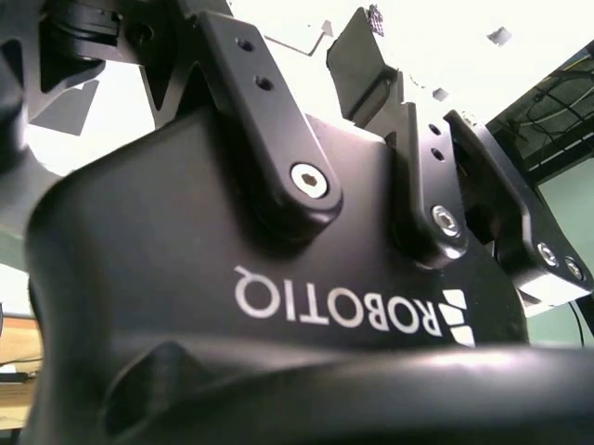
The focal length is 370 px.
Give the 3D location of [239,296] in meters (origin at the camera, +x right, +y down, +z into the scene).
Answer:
(-0.009, 0.013, 0.063)

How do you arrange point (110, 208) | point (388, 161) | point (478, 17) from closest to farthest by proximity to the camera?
point (110, 208) → point (388, 161) → point (478, 17)

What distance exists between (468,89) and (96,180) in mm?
185

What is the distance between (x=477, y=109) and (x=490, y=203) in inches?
3.79

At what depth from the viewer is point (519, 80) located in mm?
183

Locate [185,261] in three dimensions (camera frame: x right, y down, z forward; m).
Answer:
(-0.018, 0.007, 0.062)

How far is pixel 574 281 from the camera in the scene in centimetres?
10.6

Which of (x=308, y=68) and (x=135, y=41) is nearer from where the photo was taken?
(x=135, y=41)

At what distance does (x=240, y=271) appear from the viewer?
6.5 centimetres

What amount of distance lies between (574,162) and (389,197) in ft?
4.605

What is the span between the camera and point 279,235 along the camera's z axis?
0.239 ft

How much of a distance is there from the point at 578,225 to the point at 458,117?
4.556ft

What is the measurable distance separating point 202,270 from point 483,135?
0.120 m

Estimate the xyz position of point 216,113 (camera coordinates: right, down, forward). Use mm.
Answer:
(-18, -25, 85)

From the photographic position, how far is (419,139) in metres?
0.104

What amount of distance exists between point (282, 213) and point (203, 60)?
0.161 ft

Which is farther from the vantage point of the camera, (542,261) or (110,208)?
(542,261)

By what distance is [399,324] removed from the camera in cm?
7.5

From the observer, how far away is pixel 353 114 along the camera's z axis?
5.89 inches

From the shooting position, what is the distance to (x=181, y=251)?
62 millimetres

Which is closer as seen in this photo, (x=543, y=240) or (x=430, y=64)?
(x=543, y=240)

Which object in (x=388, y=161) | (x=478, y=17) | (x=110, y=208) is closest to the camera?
(x=110, y=208)

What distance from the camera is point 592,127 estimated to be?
1180 mm
